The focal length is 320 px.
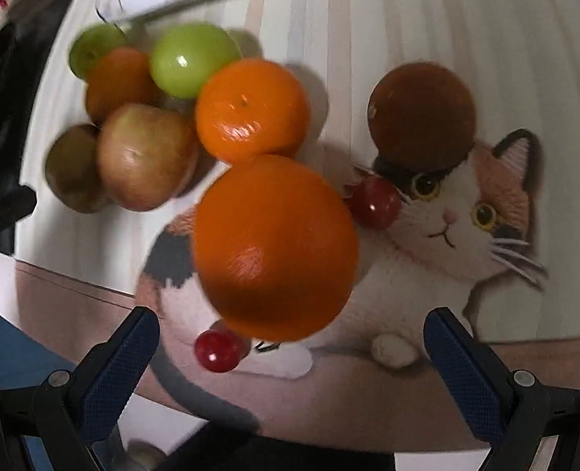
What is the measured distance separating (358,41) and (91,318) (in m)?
0.294

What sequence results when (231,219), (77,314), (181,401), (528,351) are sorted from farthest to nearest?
1. (77,314)
2. (181,401)
3. (528,351)
4. (231,219)

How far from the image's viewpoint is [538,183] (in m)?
0.139

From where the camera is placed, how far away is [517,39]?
13.8 centimetres

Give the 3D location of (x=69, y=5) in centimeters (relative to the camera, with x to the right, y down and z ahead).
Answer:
(-31.7, -32.0, 28.2)

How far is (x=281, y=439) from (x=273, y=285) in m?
0.133

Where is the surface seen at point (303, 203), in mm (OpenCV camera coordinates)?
(5, -12, 117)

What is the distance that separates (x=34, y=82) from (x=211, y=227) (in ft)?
1.292

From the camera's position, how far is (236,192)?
0.119 metres

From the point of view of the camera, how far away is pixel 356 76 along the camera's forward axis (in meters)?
0.171

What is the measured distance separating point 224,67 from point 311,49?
6.5 centimetres

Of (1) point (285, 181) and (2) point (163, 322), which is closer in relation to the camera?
(1) point (285, 181)

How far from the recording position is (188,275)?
200 millimetres

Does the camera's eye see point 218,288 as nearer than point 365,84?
Yes

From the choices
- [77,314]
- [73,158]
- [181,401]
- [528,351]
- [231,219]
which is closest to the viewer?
[231,219]

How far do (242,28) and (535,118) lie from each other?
8.11 inches

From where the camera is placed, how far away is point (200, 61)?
0.512 feet

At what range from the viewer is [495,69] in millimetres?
145

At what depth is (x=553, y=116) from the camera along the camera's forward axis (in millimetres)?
134

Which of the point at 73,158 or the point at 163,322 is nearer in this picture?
the point at 73,158

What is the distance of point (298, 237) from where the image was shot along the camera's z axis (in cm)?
11.5

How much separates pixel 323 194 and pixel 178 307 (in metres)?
0.134

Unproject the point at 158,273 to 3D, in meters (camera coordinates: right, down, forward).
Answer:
(-0.091, 0.027, 0.208)
